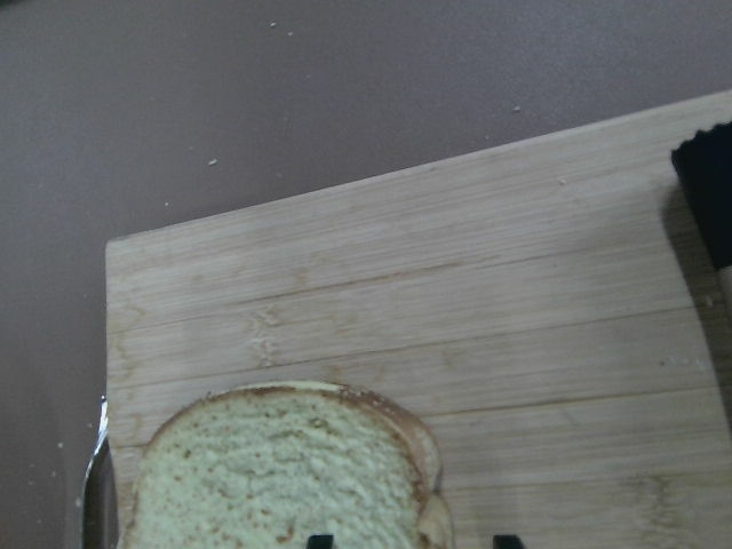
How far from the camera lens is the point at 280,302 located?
19.8cm

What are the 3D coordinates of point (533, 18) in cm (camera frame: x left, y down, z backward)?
(-6.5, -9.9, -20.6)

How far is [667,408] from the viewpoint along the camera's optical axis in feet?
0.514

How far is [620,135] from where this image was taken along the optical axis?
174 mm

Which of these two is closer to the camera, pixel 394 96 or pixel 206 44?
pixel 394 96

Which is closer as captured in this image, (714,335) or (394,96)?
(714,335)

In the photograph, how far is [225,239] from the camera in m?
0.211

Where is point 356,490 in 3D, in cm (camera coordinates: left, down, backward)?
(0.3, 6.4, -15.5)

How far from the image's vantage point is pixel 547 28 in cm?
20.4

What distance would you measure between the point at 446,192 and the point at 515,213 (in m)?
0.025

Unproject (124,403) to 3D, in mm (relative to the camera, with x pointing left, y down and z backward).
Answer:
(96, 52, -209)

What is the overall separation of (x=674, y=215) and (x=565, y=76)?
68 mm

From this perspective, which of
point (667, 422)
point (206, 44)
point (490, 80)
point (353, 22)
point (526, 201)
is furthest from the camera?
point (206, 44)

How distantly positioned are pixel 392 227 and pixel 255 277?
0.186 ft

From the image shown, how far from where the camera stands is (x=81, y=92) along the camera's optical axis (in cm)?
27.7

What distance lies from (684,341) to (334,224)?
12.1 cm

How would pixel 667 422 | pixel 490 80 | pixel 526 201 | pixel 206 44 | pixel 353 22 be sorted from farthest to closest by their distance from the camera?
pixel 206 44, pixel 353 22, pixel 490 80, pixel 526 201, pixel 667 422

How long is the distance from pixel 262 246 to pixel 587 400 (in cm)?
12.7

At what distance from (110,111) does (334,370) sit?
7.25 inches

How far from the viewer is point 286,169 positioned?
228mm

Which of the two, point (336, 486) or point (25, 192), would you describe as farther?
point (25, 192)

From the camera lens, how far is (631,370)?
0.528ft

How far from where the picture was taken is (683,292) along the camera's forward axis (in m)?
0.160
